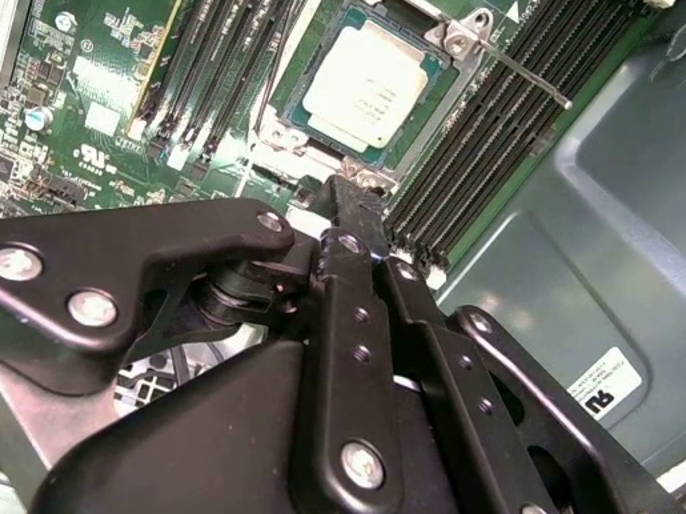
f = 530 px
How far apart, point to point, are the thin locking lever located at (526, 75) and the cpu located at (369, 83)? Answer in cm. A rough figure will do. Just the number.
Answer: 7
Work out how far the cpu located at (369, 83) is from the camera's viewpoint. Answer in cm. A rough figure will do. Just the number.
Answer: 22
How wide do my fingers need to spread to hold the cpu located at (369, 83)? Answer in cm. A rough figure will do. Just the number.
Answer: 4
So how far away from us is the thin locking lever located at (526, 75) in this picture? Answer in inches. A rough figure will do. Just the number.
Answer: 9
